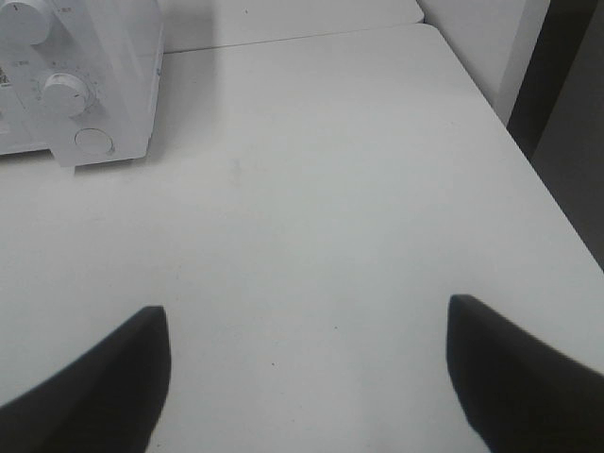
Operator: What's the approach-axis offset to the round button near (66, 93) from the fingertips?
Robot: About 13.6 in.
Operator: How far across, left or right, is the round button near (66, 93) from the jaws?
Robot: Something like 8.2 in to the left.
